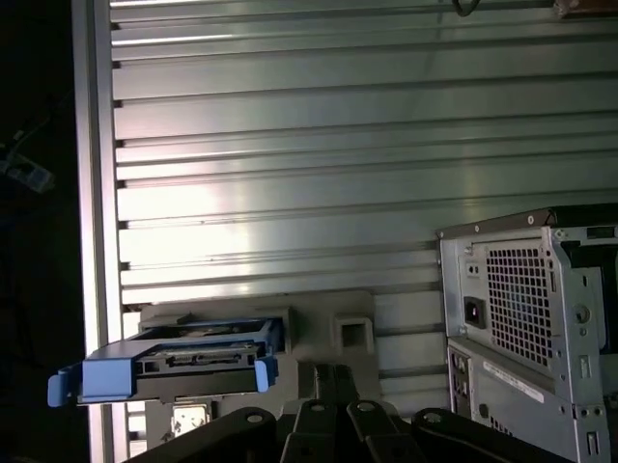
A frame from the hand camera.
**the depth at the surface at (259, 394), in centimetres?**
35.2 centimetres

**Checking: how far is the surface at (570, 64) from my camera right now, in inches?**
15.1 inches

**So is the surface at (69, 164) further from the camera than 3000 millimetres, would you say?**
no

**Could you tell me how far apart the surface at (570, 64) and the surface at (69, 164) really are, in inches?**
51.5 inches

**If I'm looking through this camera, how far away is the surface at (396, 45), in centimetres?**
38.1 centimetres

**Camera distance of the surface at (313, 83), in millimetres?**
377 millimetres

